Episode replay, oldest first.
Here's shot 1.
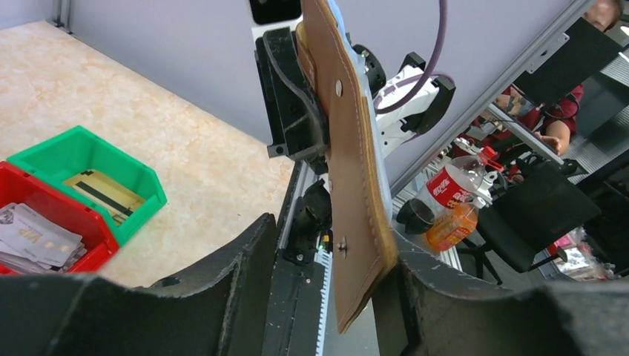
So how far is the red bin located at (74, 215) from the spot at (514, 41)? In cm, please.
about 93.3 centimeters
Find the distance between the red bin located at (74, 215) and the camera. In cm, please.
about 44.1 centimeters
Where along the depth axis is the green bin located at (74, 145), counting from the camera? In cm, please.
about 51.9 centimeters
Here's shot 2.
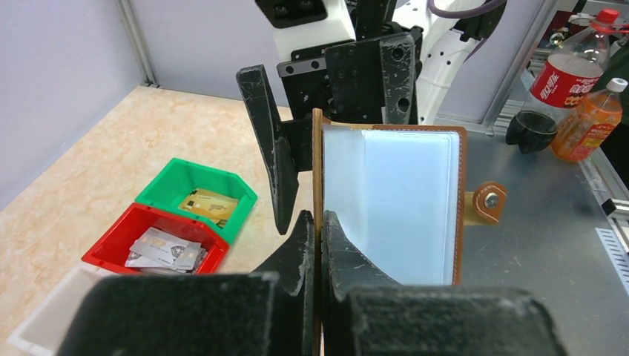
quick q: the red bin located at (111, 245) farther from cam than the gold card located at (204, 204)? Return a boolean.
false
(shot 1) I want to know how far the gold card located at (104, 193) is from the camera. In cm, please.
about 53.4 centimeters
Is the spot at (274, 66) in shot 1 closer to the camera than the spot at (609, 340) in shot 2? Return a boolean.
true
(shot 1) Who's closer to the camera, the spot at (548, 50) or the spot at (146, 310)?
the spot at (146, 310)
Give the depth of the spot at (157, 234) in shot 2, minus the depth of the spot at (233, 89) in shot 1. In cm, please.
-31.8 centimeters
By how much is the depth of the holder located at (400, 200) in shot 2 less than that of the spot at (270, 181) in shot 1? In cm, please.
62.2 centimeters
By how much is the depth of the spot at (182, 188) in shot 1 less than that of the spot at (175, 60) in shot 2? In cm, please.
29.8 centimeters
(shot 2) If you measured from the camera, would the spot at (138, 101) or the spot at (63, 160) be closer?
the spot at (63, 160)
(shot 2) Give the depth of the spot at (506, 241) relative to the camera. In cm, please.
about 63.2 centimeters
